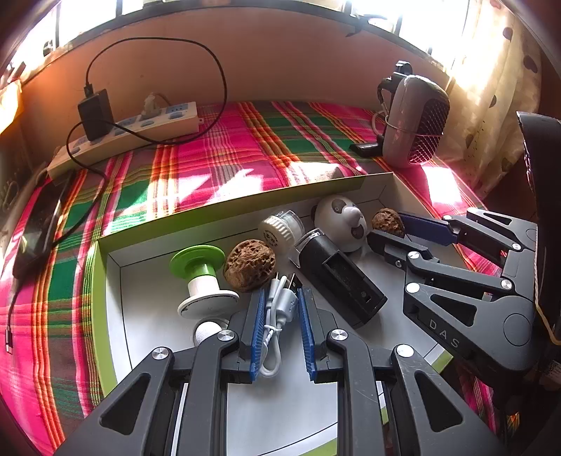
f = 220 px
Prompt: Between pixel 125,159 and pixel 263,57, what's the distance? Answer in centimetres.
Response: 28.7

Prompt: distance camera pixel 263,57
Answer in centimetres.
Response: 28.4

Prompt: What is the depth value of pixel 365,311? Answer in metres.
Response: 0.113

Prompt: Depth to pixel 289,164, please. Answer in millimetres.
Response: 216

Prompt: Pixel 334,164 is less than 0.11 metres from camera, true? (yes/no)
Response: no

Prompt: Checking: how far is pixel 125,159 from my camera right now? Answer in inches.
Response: 8.2

